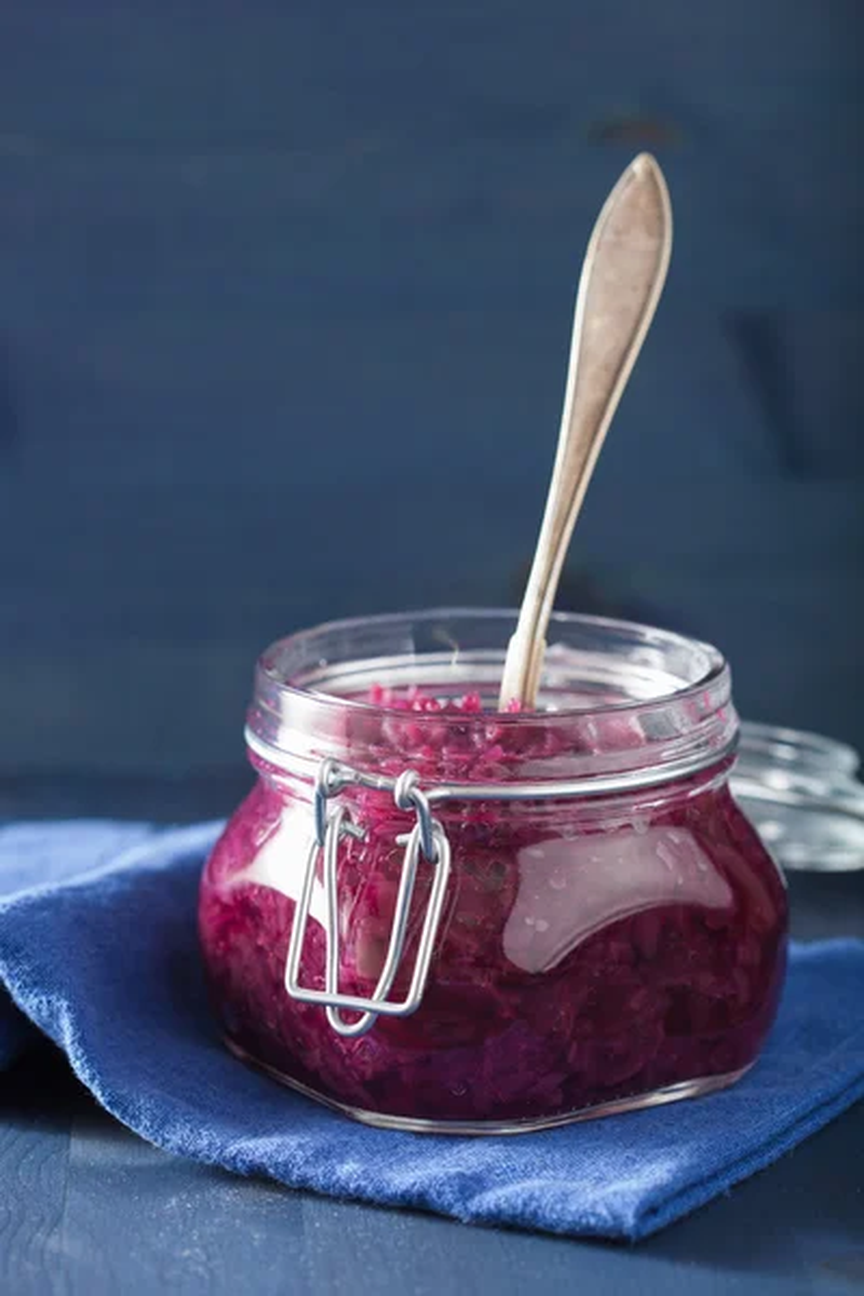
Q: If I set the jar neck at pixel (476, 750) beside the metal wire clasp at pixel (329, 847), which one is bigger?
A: the jar neck
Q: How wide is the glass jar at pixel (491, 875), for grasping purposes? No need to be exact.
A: 107 mm
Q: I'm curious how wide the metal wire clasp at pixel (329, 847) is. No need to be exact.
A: 26 mm
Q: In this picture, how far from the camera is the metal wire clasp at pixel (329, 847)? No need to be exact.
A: 550 mm
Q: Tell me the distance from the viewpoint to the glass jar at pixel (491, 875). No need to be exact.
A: 547 mm
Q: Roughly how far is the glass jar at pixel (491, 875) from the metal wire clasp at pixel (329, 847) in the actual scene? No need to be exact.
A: 31 mm
